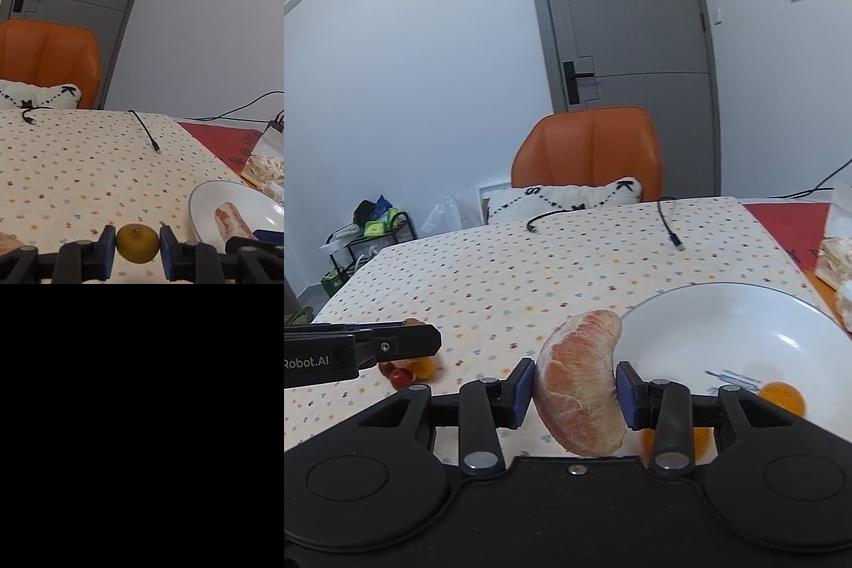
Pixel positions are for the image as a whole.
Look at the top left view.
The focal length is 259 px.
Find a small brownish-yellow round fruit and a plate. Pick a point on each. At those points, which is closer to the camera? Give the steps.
Small brownish-yellow round fruit: at (137, 243), depth ~ 14.4 cm
Plate: at (246, 202), depth ~ 37.5 cm
Depths: 14.4 < 37.5
Closer: small brownish-yellow round fruit
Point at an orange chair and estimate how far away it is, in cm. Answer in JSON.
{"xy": [37, 60], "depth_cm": 82.0}
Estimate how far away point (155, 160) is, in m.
0.45
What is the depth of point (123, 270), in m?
0.24
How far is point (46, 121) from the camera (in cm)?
46.3
